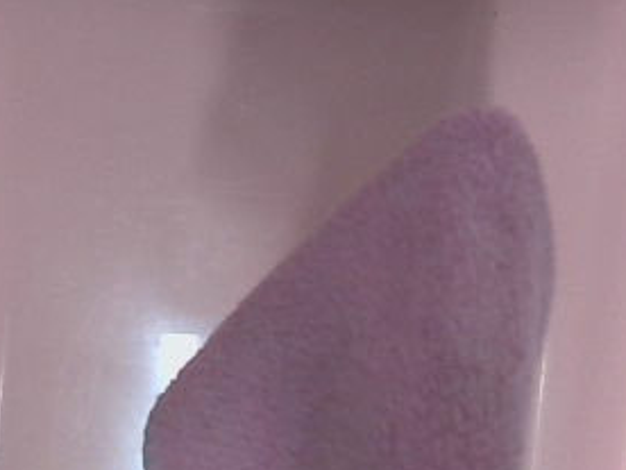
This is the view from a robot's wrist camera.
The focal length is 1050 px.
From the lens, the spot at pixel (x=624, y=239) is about 0.323 m away.
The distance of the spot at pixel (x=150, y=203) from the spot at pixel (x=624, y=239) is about 0.144 m.
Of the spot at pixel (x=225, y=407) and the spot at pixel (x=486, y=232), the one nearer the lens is the spot at pixel (x=486, y=232).
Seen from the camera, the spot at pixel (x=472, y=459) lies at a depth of 0.158 m.
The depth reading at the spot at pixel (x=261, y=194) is 0.309 m.
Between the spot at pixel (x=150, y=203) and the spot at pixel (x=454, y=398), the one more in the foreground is the spot at pixel (x=454, y=398).
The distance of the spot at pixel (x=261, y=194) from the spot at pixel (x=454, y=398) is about 0.157 m.
